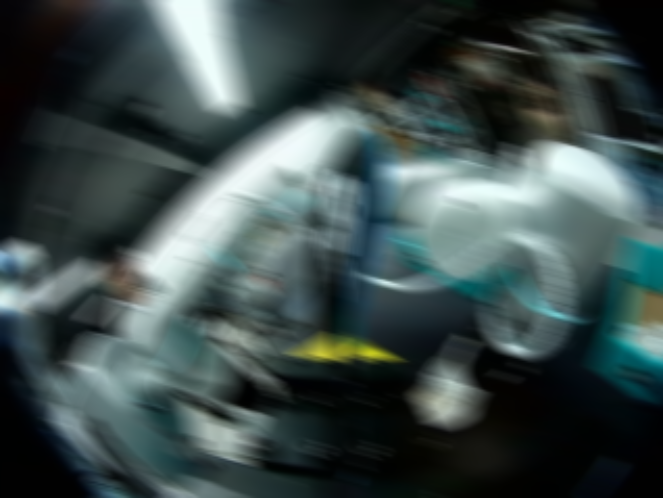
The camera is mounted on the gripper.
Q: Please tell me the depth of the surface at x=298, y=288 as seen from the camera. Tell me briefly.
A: Around 1.36 metres.
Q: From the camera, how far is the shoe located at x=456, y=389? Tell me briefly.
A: Roughly 0.30 metres.
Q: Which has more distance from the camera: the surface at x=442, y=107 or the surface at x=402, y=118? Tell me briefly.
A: I'd go with the surface at x=402, y=118.
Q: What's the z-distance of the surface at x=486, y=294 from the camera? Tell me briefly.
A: 0.55 metres or so.
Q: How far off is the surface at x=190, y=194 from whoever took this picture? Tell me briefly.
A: 3.80 metres or so.
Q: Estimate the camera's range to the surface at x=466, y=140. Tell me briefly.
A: 2.76 metres or so.
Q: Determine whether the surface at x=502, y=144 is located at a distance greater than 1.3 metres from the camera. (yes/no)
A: Yes
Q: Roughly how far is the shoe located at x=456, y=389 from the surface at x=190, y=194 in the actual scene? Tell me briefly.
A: It comes to 5.32 metres.
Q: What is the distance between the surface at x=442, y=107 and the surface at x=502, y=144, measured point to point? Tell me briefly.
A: I'd say 1.36 metres.
